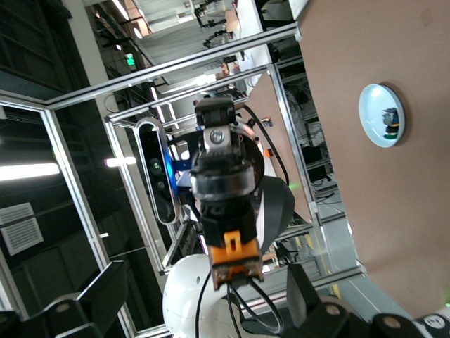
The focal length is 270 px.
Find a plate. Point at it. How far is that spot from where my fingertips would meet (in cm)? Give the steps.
Where the fingertips would meet: pixel (208, 269), depth ~ 16.4 cm
Plate: pixel (382, 114), depth ~ 76.5 cm
Forward = object depth - fingertip depth = 76.5 - 16.4 = 60.1 cm
Right of the fingertips ~ 45.1 cm
Down from the fingertips ~ -21.8 cm
Straight-line distance = sqrt(forward**2 + right**2 + down**2) = sqrt(60.1**2 + 45.1**2 + (-21.8)**2) = 78.2 cm
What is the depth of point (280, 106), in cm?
184.9
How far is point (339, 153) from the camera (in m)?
1.144
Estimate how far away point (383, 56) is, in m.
0.699
